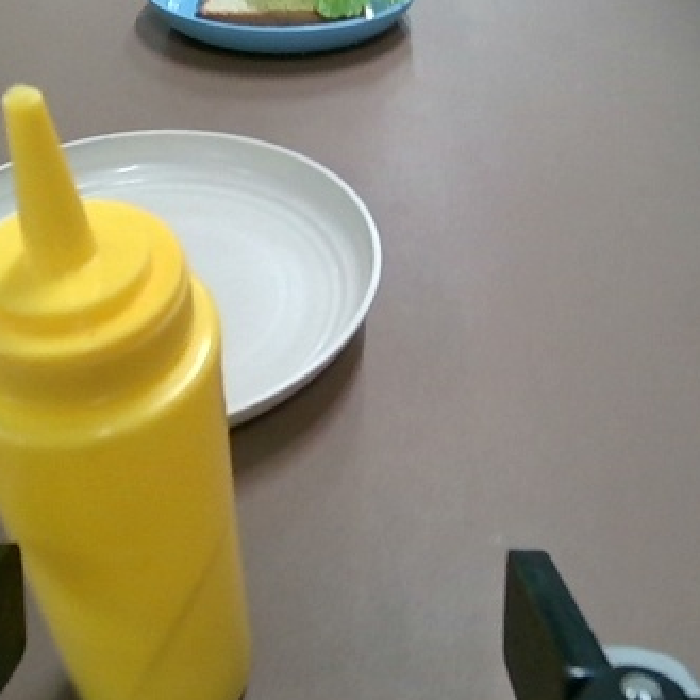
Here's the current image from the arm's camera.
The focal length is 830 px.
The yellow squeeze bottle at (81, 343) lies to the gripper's left.
